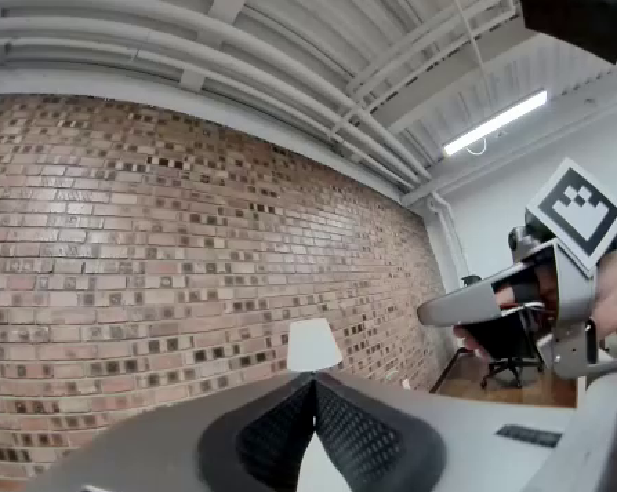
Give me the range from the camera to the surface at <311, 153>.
That's 165 cm.
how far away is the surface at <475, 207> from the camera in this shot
I'd estimate 251 cm.
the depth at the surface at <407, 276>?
Its depth is about 206 cm.
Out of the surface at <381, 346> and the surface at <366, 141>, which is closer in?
The surface at <381, 346>, it seems.
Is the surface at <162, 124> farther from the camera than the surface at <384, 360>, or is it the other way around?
The more distant is the surface at <384, 360>.
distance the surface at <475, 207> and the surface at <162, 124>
They're about 349 cm apart.
